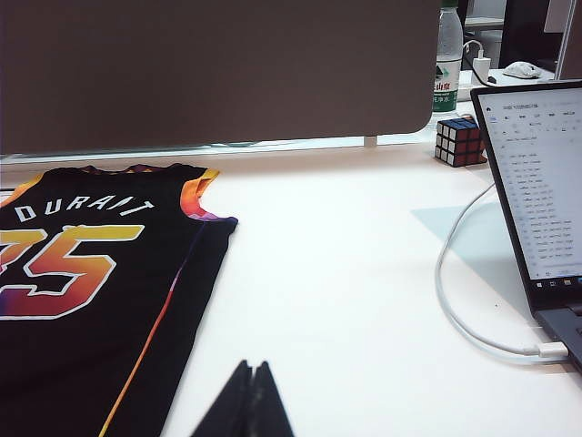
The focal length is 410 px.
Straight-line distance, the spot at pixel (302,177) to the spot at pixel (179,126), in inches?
About 9.8 in.

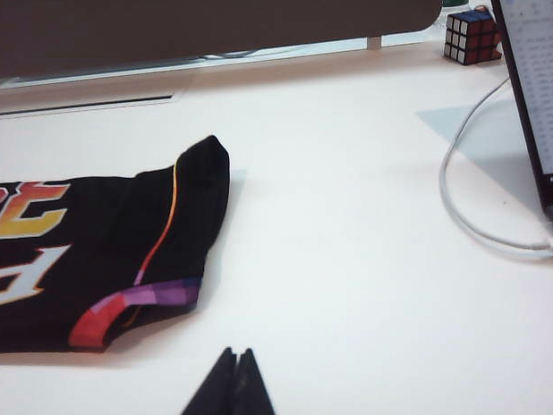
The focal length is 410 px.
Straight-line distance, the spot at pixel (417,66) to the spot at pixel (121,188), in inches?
About 17.2 in.

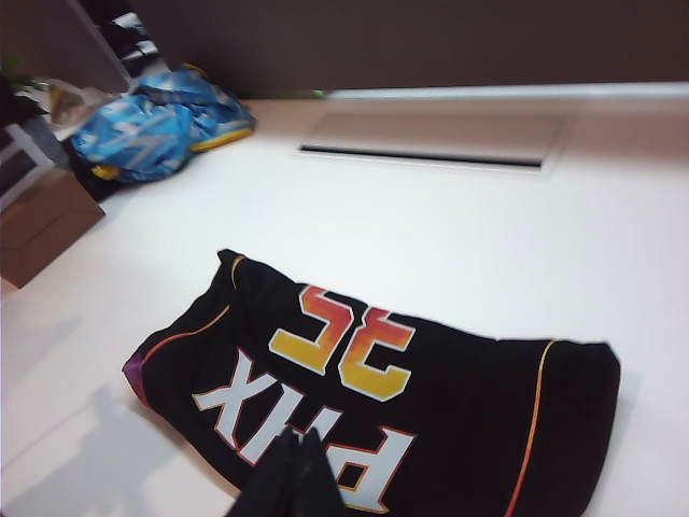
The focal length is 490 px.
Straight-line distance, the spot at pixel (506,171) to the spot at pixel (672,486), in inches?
About 13.8 in.

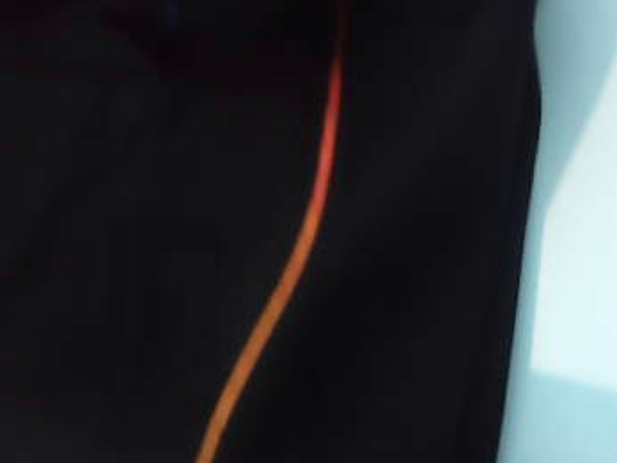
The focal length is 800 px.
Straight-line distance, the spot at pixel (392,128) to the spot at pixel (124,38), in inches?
About 2.9 in.

